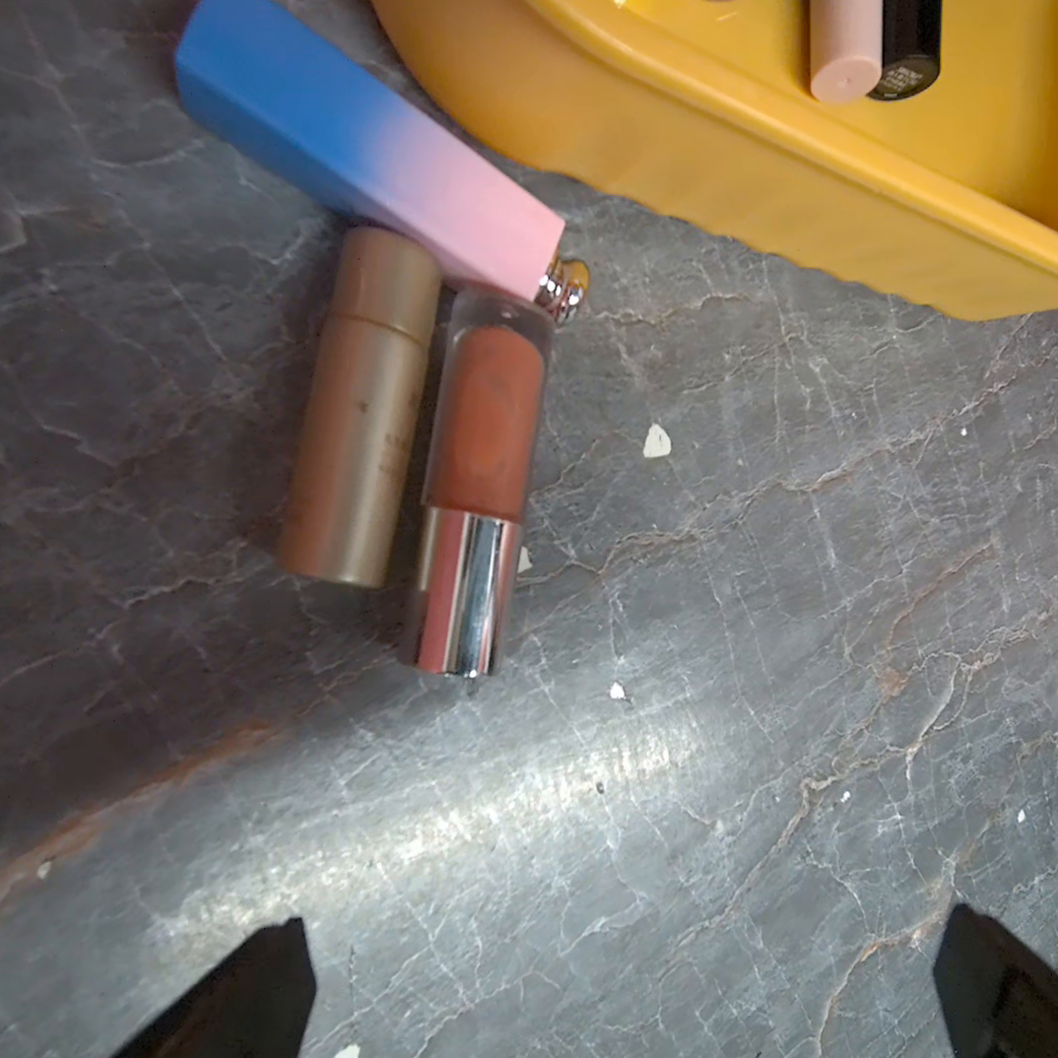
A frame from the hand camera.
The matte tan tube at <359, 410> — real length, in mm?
close to 64 mm
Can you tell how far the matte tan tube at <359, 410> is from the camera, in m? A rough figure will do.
Looks like 0.13 m.
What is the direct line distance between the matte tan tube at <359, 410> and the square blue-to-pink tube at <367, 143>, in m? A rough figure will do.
About 0.05 m, straight-line.
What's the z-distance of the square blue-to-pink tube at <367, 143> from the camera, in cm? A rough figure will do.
I'd estimate 12 cm.
